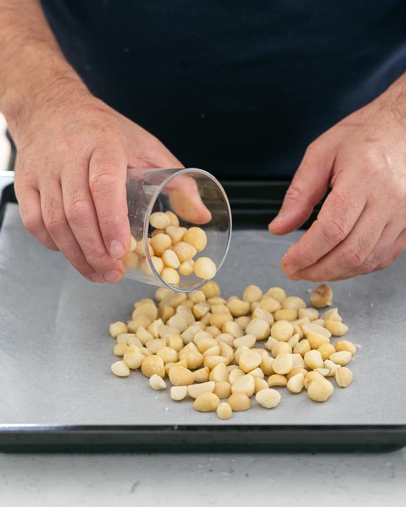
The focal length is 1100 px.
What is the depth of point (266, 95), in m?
0.827
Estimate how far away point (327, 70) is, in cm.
81.7
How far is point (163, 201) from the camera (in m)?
0.695
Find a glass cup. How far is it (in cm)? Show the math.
Position in the image: (189, 211)
Opposite edges: (162, 286), (185, 169)
Size in pixels = √((185 − 162)² + (286 − 169)²) = 119 px
True size ≈ 7.3 cm
Depth = focal length × true size / size in pixels = 1100 × 7.3 / 119 = 67.5 cm
